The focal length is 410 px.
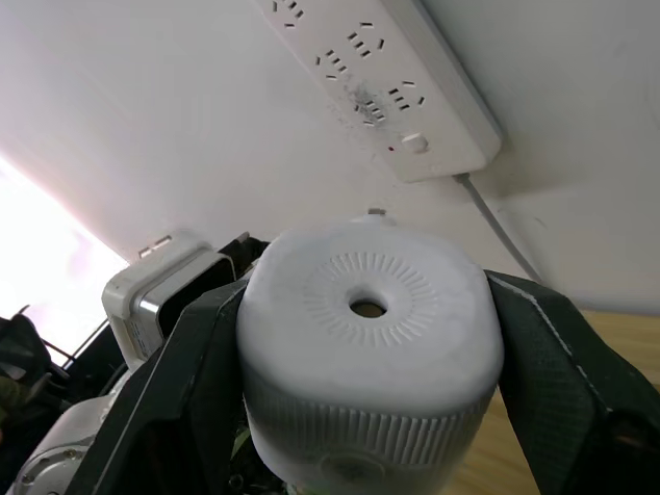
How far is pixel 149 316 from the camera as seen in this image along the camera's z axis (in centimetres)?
14.2

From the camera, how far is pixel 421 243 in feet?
0.335

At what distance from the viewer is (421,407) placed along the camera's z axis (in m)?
0.069

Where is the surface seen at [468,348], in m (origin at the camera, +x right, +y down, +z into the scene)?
(0.026, 0.019, 0.076)

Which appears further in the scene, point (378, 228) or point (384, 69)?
point (384, 69)

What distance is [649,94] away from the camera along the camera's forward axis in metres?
0.225

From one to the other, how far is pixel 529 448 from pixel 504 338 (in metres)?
0.021

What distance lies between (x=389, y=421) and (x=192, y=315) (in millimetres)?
41

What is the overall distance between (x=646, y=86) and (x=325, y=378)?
259 mm

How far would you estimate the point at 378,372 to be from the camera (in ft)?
0.237

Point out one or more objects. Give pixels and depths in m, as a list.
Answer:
- mosquito repellent heater [370,346]: 0.077 m

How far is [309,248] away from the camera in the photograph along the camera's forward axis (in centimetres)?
10.1

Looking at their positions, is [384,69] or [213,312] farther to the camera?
[384,69]

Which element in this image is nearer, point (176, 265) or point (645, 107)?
point (176, 265)

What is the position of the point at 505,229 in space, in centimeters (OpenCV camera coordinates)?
(16.2, -1.7, 37.4)

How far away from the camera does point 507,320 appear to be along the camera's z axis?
8.5 cm

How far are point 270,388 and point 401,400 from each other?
0.023 m

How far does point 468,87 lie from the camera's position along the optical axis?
26.1 cm
